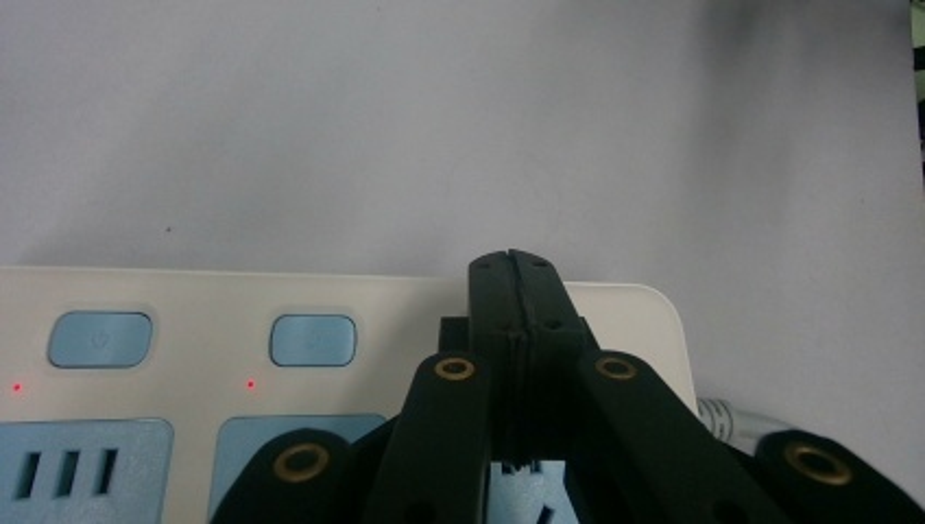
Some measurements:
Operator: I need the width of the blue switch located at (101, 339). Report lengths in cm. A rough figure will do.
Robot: 1 cm
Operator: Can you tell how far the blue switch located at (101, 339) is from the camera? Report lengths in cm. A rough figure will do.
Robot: 10 cm
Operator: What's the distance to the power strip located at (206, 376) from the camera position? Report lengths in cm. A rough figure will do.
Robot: 10 cm
